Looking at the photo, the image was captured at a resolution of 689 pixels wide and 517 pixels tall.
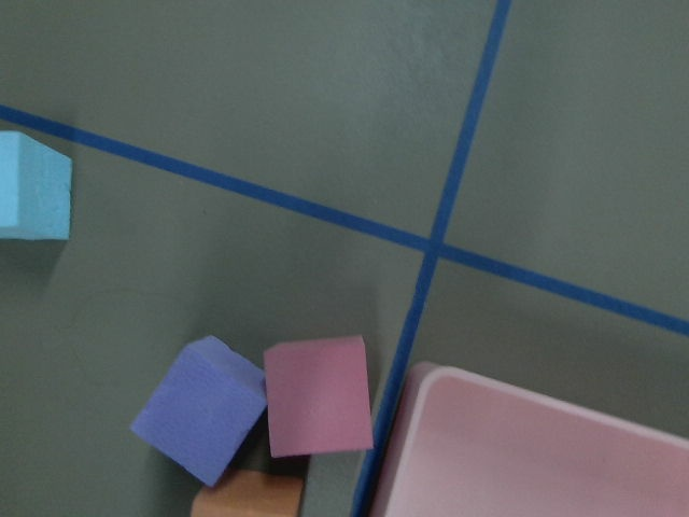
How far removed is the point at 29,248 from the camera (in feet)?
1.18

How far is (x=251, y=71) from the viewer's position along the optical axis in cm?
36.5

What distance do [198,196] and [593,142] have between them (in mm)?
288

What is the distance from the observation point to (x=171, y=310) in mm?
354

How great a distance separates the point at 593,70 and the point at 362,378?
279mm

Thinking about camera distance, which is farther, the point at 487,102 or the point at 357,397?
the point at 487,102

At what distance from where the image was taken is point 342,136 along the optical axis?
361 mm

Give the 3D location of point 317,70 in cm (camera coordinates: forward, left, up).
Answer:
(36.4, 2.0, 13.7)

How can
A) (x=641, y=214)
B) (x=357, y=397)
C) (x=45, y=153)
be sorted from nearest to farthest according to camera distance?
1. (x=357, y=397)
2. (x=45, y=153)
3. (x=641, y=214)

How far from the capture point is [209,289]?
1.163 ft

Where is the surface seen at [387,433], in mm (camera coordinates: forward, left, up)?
(347, -29, -123)

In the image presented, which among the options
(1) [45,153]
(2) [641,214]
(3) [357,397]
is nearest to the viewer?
(3) [357,397]

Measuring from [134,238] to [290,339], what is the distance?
13.4 centimetres

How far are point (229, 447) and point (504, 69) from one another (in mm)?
318

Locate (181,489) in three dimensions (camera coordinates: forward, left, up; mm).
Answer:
(345, 114, -162)

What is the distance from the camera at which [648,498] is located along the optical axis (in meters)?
0.34

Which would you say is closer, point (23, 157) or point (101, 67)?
point (23, 157)

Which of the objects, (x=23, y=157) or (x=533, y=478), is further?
(x=533, y=478)

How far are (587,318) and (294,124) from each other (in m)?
0.25

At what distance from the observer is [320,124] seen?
0.36 meters

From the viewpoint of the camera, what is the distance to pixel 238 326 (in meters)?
0.35

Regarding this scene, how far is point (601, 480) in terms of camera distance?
34.2 cm

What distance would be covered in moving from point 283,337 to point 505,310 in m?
0.16
